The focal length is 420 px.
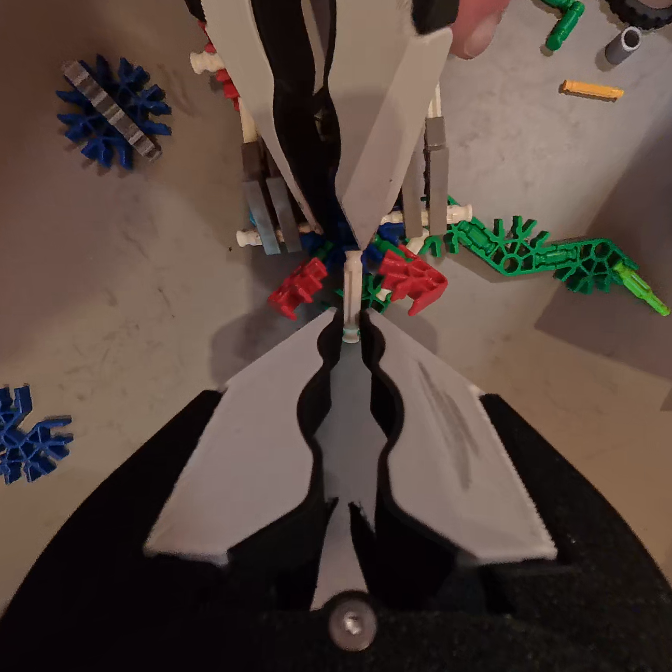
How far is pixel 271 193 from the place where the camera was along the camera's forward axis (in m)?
0.15

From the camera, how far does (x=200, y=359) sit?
0.573 ft

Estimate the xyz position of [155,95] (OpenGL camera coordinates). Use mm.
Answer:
(-66, 89, -165)

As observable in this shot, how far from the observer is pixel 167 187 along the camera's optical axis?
0.559 ft

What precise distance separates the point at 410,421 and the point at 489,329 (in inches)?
4.24

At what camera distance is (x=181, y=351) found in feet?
0.57

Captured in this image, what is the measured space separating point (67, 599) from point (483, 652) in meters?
0.06

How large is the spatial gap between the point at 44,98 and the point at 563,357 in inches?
9.14

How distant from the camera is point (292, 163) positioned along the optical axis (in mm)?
126

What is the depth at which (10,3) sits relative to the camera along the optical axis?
0.539 ft

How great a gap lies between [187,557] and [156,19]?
7.46 inches

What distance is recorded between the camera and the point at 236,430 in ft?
0.28

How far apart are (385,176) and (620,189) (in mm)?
129

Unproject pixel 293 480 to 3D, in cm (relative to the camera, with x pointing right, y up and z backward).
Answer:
(-0.7, -2.6, -7.4)

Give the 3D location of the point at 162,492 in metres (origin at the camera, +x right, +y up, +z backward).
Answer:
(-0.030, -0.027, -0.073)

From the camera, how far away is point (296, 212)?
0.15 metres

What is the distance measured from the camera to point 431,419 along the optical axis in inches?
3.44
